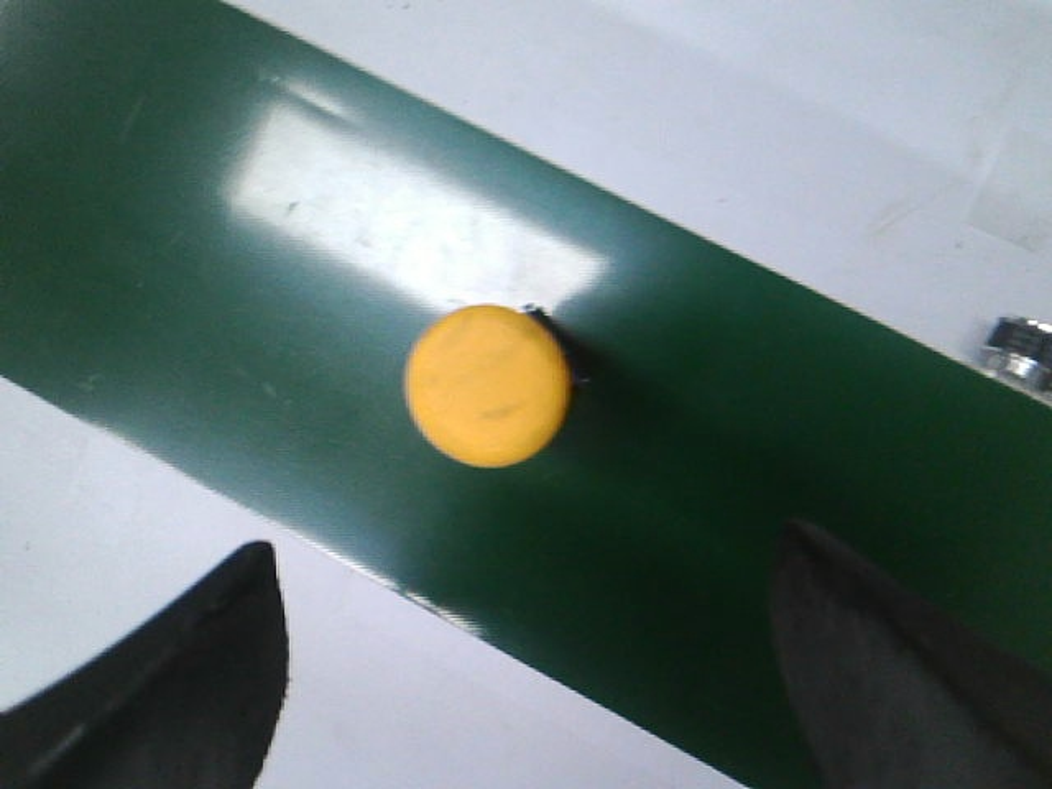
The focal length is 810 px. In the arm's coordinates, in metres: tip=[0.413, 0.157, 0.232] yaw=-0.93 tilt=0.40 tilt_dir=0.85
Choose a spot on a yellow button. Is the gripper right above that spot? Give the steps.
Yellow button: at (487, 373)
Where the gripper would land: (575, 491)
Gap right in the picture ≈ -0.011 m
Gap up in the picture ≈ 0.033 m
Picture right, in the arm's axes = (cos(yaw), sin(yaw)) = (cos(-0.93), sin(-0.93)) = (0.598, -0.802)
Picture up, in the arm's axes = (-sin(yaw), cos(yaw)) = (0.802, 0.598)
Move = gap right × picture right + gap up × picture up = -0.011 × (0.598, -0.802) + 0.033 × (0.802, 0.598) = (0.020, 0.029) m
Target = tip + move = (0.413, 0.157) + (0.020, 0.029) = (0.433, 0.186) m
Length of the move = √(0.020² + 0.029²) = 0.035 m
Lined up (within 0.02 m)? 0.035 ≥ 0.02, so no
